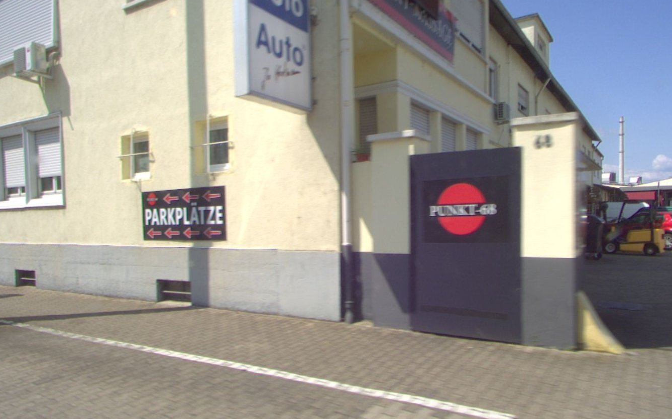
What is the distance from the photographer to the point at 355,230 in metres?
6.52

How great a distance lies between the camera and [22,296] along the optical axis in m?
9.41

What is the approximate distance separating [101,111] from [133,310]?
3.81 m

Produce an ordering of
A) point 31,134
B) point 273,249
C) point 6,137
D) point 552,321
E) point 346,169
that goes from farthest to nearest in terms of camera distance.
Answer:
point 6,137 > point 31,134 > point 273,249 > point 346,169 > point 552,321

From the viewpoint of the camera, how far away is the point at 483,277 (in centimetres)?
533

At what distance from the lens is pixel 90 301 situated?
8.67 meters

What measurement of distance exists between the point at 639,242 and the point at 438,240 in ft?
54.8

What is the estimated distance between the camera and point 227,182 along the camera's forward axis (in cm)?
756

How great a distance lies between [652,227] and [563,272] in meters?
17.5

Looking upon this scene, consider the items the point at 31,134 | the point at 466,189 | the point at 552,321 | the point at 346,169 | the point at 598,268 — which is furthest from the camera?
the point at 598,268

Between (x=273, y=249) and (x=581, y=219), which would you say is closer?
(x=581, y=219)

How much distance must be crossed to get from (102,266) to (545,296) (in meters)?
7.75

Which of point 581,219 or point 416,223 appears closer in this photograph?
point 581,219

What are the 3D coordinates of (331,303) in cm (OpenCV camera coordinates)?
(-5, 119, 643)

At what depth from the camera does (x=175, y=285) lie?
8.40 m

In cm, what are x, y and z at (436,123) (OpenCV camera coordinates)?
(192, -157, 949)

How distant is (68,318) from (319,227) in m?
4.00

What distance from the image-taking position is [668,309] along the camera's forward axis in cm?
736

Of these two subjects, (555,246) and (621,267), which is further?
(621,267)

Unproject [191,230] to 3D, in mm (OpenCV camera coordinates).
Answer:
(-2299, 336, 7943)

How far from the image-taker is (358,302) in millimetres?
6412

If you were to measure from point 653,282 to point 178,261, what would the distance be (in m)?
9.92

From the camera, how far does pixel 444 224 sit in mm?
5600
